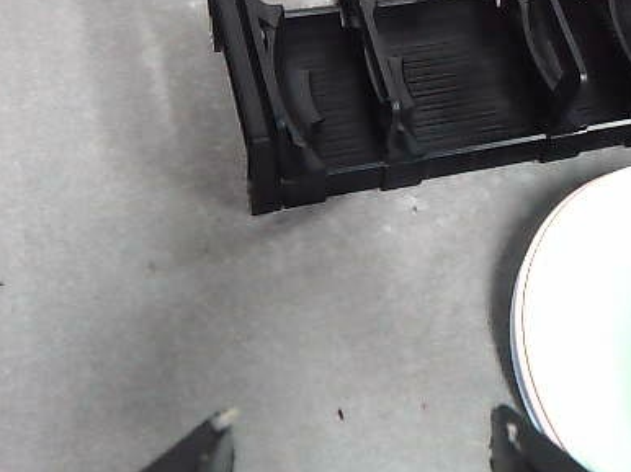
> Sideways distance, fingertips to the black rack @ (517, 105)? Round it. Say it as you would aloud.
right nine centimetres
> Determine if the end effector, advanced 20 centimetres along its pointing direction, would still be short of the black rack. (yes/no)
yes
